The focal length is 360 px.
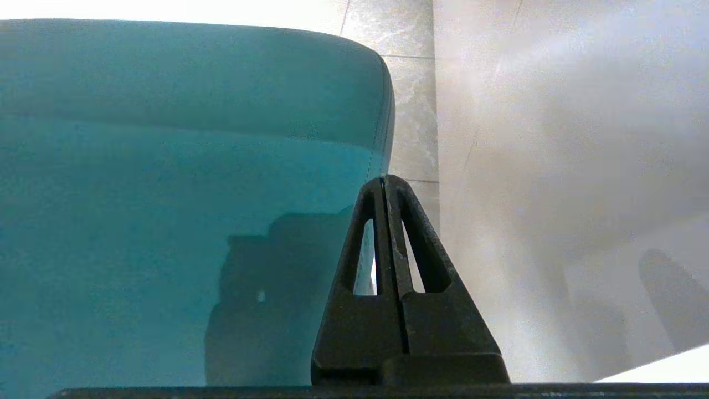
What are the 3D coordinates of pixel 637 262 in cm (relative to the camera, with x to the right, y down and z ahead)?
(13.3, 2.9, 16.8)

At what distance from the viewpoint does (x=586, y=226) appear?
209mm

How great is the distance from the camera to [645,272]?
0.164 meters

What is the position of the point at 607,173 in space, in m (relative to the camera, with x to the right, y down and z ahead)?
(0.135, -0.015, 0.192)

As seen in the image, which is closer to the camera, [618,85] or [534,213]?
[618,85]

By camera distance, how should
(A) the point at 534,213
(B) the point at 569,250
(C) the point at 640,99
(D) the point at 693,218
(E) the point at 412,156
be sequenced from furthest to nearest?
(E) the point at 412,156
(A) the point at 534,213
(B) the point at 569,250
(C) the point at 640,99
(D) the point at 693,218

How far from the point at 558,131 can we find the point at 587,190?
62 millimetres

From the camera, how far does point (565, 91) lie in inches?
9.71

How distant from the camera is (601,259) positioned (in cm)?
19.6

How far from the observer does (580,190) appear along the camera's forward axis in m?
0.218

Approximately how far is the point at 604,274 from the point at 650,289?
0.103ft

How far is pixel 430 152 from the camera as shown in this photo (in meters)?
1.068

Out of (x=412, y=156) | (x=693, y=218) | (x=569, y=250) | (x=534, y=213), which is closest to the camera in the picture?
(x=693, y=218)

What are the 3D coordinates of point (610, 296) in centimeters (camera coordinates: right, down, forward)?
(13.4, 5.1, 18.8)

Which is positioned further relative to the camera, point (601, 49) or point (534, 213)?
point (534, 213)

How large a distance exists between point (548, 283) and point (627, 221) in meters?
0.095

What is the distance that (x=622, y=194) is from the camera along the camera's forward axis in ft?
0.585

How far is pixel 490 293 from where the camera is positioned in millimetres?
389

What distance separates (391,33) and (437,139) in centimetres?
66.1

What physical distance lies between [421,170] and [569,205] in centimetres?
80.2

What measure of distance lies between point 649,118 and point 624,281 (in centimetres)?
7.9

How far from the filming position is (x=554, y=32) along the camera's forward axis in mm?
272

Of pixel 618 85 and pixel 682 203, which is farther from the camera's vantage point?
pixel 618 85
